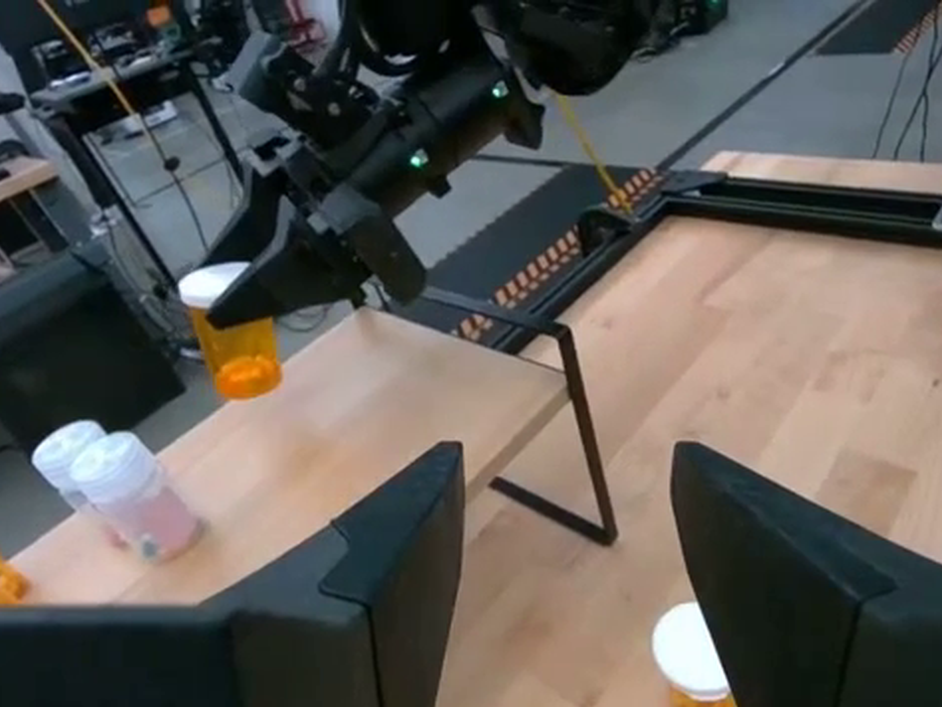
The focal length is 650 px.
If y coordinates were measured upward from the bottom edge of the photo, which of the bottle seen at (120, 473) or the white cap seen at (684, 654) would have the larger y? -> the bottle
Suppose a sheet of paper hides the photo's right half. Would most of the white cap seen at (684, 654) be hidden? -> yes
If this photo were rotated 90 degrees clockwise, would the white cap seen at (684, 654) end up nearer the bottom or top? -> bottom
